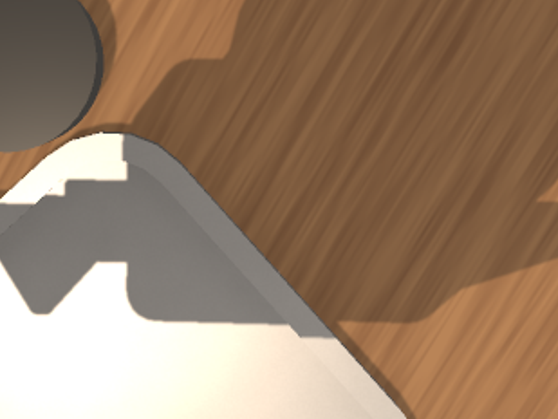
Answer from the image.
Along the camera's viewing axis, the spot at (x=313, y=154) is 25 cm out.
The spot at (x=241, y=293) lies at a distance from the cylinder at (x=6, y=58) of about 9 cm.
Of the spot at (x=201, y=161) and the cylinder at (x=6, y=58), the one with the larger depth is the spot at (x=201, y=161).
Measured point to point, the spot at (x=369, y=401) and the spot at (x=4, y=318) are 10 cm apart.
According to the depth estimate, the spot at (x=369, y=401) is 25 cm from the camera.
